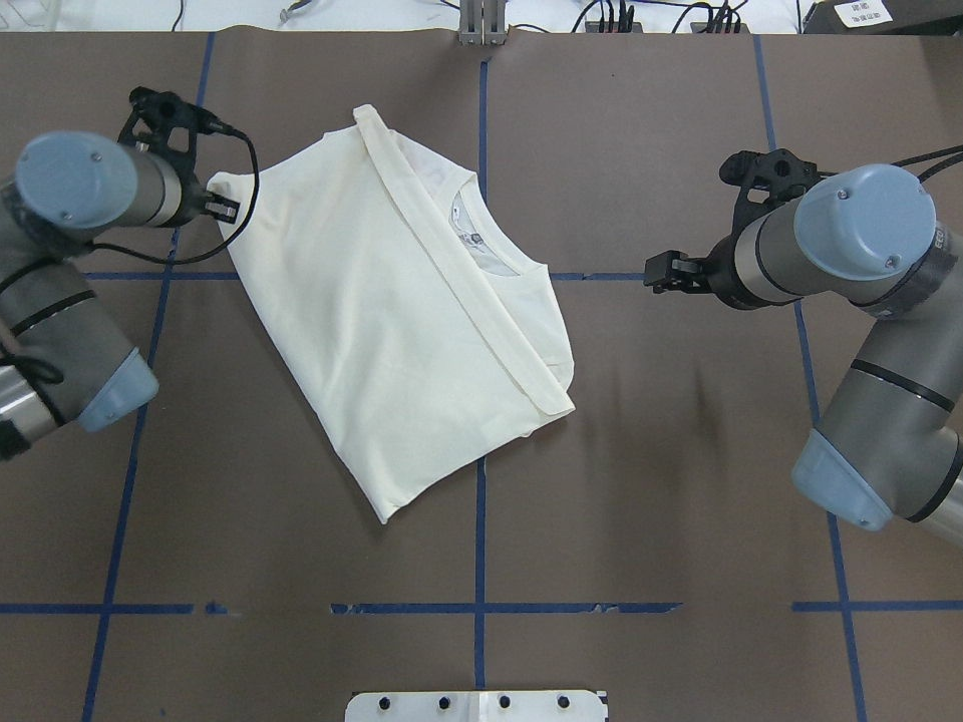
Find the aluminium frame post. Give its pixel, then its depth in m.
(482, 22), 0.990 m
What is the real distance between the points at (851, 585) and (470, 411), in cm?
46.1
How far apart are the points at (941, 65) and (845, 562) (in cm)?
75.1
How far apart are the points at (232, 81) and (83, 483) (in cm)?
57.6
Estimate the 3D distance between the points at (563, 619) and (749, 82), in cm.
78.7
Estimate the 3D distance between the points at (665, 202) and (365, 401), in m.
0.476
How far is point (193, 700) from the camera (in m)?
0.720
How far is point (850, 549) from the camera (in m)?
0.787
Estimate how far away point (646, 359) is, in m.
0.859
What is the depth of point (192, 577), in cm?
76.3
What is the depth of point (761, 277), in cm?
56.8
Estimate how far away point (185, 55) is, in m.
1.023
